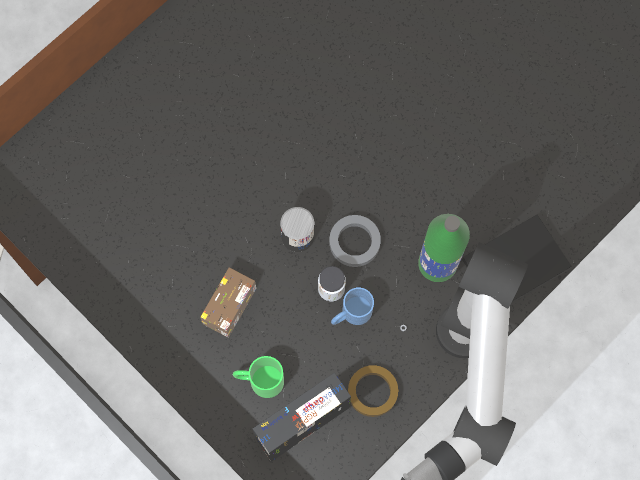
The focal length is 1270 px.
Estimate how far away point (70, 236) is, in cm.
286.3
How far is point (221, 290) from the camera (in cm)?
275.6
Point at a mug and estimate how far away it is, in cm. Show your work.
Pixel: (264, 376)
Endpoints: (253, 363), (271, 396)
Size in pixels = sqrt((271 - 253)**2 + (396 - 363)**2) = 38 px
Physical size ~ 8.4 cm
Distance from the camera = focal length * physical size / size in pixels = 1270 * 8.4 / 38 = 280.7 cm
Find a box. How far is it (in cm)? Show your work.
Pixel: (228, 302)
Endpoints: (213, 329), (244, 275)
Size in pixels = sqrt((244 - 213)**2 + (329 - 275)**2) = 62 px
Physical size ~ 13.7 cm
Distance from the camera = focal length * physical size / size in pixels = 1270 * 13.7 / 62 = 280.6 cm
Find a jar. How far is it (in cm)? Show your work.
Pixel: (331, 283)
Endpoints: (318, 283), (345, 283)
Size in pixels = 345 - 318 = 27 px
Physical size ~ 5.8 cm
Distance from the camera = focal length * physical size / size in pixels = 1270 * 5.8 / 27 = 272.8 cm
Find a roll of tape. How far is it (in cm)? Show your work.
Pixel: (351, 223)
Endpoints: (337, 259), (372, 223)
Size in pixels = sqrt((372 - 337)**2 + (259 - 223)**2) = 50 px
Physical size ~ 11.4 cm
Distance from the camera = focal length * physical size / size in pixels = 1270 * 11.4 / 50 = 289.6 cm
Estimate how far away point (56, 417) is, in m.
3.667
